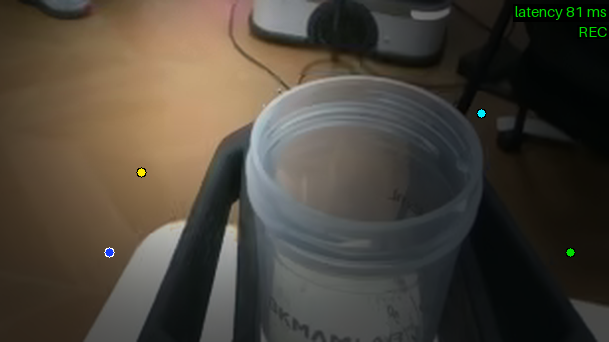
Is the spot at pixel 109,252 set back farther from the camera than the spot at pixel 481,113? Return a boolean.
false
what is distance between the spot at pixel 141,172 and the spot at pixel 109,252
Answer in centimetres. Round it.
24
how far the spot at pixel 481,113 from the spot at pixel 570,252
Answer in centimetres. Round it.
49
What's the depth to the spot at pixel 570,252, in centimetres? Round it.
134
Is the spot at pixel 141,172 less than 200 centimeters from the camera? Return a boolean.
true
